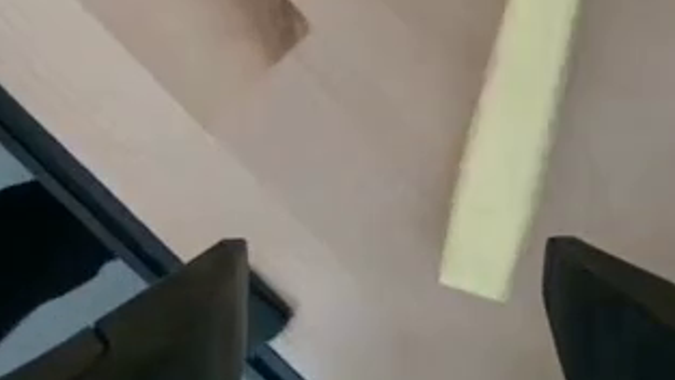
From the lens, the knife at (x=522, y=111) is about 0.156m away.
By my estimate, the spot at (x=600, y=296) is 0.088m from the camera.
In camera coordinates, the spot at (x=281, y=33) has a depth of 0.174m.
In terms of distance to the camera, between the spot at (x=296, y=147) and the spot at (x=227, y=374) the larger belongs to the spot at (x=296, y=147).
The segment joining the spot at (x=124, y=167) and the knife at (x=522, y=111) has a length of 0.122m.
The spot at (x=124, y=167) sits 0.214m from the camera.
